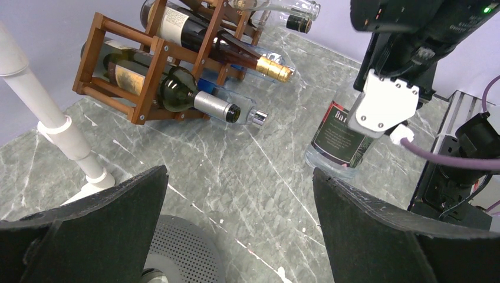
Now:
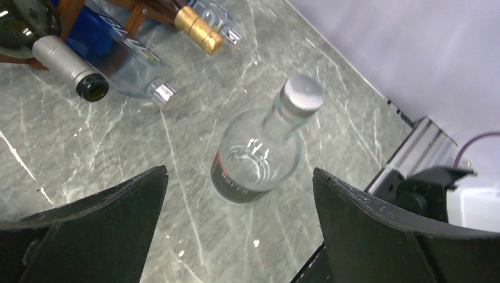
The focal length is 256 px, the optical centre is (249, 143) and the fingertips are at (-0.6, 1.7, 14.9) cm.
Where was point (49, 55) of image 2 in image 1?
[204, 102]
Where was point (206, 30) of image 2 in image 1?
[279, 67]
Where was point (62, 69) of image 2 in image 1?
[214, 107]
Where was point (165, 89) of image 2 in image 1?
[260, 114]
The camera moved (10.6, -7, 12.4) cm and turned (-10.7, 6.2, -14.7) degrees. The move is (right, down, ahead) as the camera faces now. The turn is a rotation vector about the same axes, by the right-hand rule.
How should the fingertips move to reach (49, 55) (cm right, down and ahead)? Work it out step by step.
In image 1: (204, 102)
Lens distortion: small
Corrected for the turn = (204, 102) rotated by (10.7, -6.2, 14.7) degrees = (191, 35)
Disparity in x = 191 - 49 = 142 px
Pixels from centre = 191 - 249 = -58 px
Depth = (focal length × move right - pixels from centre × move ahead) / disparity = (256 × 10.6 - (-58) × 12.4) / 142 = (2713.6 - (-719.2)) / 142 = 3432.8 / 142 = 24.2 cm
Right of the camera ≈ -19.3 cm
Down from the camera ≈ -8.4 cm
Offset = (right, down, depth) - fingertips = (-19.3, -8.4, 24.2) - (-0.6, 1.7, 14.9) = (-18.7, -10.1, 9.3) cm
Between the fingers? no
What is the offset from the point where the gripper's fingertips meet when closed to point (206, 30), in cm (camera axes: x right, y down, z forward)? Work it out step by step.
In image 1: (279, 67)
Lens distortion: small
Corrected for the turn = (279, 67) rotated by (10.7, -6.2, 14.7) degrees = (278, 20)
Disparity in x = 278 - 206 = 72 px
Pixels from centre = 278 - 249 = 29 px
Depth = (focal length × move right - pixels from centre × move ahead) / disparity = (256 × 10.6 - 29 × 12.4) / 72 = (2713.6 - 359.6) / 72 = 2354 / 72 = 32.7 cm
Right of the camera ≈ -5.6 cm
Down from the camera ≈ -14.5 cm
Offset = (right, down, depth) - fingertips = (-5.6, -14.5, 32.7) - (-0.6, 1.7, 14.9) = (-5.0, -16.2, 17.8) cm
Between the fingers? no
